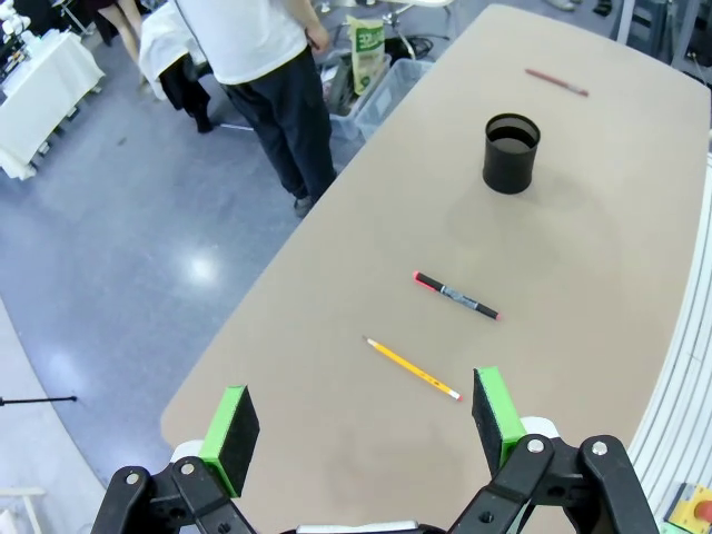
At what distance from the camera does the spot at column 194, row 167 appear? 7.1 feet.
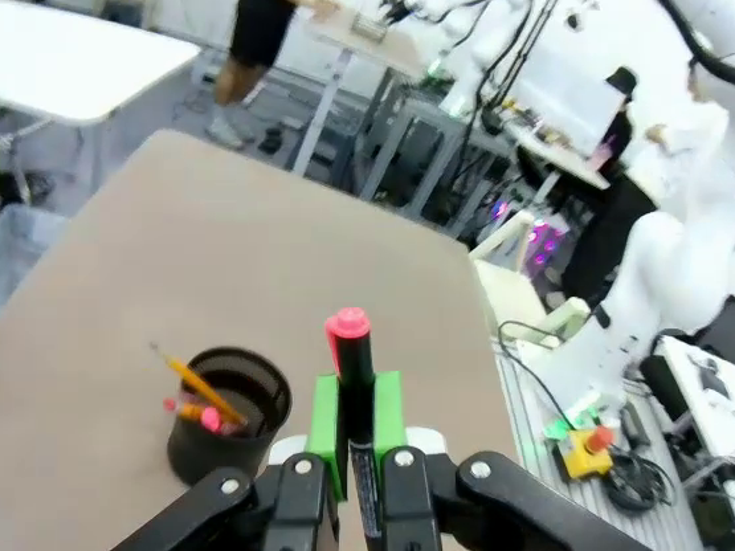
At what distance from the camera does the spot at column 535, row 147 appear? 7.5 feet.
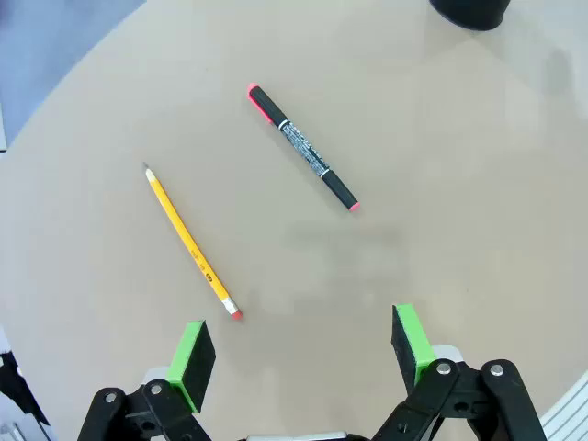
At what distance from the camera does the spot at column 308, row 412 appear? 0.8 feet.
